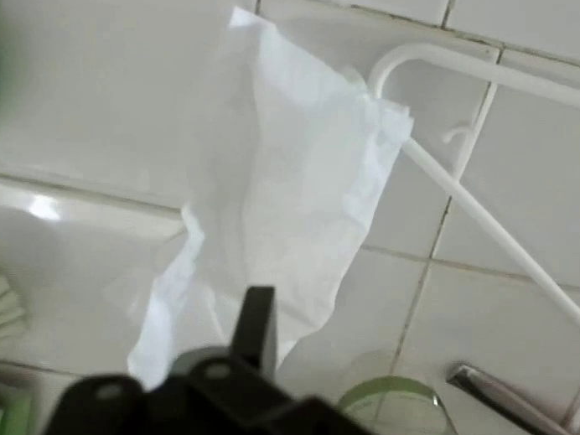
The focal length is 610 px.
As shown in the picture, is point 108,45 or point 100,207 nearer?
point 108,45

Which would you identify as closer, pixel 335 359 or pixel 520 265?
pixel 520 265

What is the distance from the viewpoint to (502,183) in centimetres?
30.0

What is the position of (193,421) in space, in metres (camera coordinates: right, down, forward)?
(-0.018, 0.037, 0.112)

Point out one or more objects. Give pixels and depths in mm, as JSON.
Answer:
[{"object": "paper towel", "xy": [308, 180], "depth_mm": 300}]

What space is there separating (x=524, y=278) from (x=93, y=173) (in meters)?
0.227

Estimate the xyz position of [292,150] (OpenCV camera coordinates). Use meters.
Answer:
(0.002, -0.032, 0.295)

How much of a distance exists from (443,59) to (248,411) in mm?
217

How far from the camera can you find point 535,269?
31.6cm

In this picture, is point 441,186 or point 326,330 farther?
point 326,330

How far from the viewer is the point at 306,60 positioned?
0.280 m

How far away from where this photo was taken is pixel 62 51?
282mm

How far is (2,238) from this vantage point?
12.52 inches

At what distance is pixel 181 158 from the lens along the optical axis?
0.299 metres

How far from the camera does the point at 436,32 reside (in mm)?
274

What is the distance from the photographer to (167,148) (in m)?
0.298

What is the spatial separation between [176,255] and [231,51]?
4.20 inches

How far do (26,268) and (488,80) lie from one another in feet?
0.811
